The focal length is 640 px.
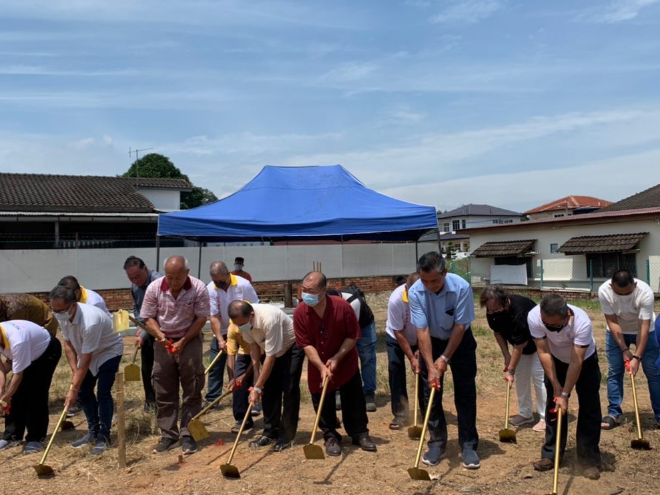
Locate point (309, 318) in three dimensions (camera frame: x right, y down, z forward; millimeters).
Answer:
(-166, 569, 5167)

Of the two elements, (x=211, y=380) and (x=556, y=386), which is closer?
(x=556, y=386)

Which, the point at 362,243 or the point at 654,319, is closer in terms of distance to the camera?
the point at 654,319

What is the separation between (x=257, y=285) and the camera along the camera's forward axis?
57.7 ft

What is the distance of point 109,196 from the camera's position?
22.2 m

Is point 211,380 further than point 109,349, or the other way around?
point 211,380

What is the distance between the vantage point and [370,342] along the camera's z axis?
6771 mm

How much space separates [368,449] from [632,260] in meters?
16.1

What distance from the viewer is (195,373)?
5.41m

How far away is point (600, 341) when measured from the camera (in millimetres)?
11013

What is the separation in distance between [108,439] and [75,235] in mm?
13672

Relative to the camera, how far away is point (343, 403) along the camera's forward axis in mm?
5416

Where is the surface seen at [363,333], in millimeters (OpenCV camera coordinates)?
(347, 900, 6736)

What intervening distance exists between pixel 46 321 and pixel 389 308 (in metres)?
3.48

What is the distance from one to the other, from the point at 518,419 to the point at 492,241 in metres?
18.3

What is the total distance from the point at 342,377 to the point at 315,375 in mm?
229

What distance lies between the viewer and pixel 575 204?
44.9m

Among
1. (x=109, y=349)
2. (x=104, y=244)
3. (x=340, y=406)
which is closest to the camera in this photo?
(x=109, y=349)

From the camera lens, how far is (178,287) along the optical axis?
17.9 feet

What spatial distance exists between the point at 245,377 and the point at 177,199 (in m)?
22.6

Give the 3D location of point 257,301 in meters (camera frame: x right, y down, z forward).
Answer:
(-0.74, 0.55, 6.57)

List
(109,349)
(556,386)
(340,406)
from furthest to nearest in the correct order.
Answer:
(340,406)
(109,349)
(556,386)

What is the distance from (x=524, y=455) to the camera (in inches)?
201
